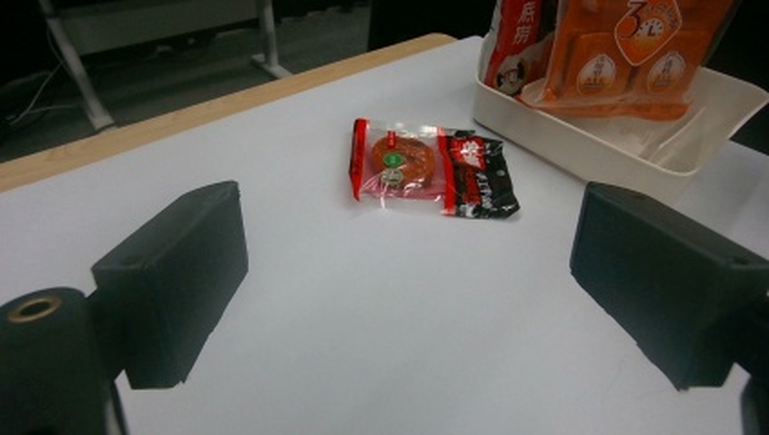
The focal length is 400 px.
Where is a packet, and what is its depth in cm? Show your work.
Pixel: (414, 162)
Endpoints: (351, 159), (507, 179)
Size in pixels = √((507 - 351)² + (179 - 159)²) = 157 px
Actual size ≈ 14.9 cm
Depth = focal length · actual size / size in pixels = 400 · 14.9 / 157 = 38.0 cm
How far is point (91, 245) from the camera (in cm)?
28.8
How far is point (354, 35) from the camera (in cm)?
227.5
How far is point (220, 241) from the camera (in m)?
0.08
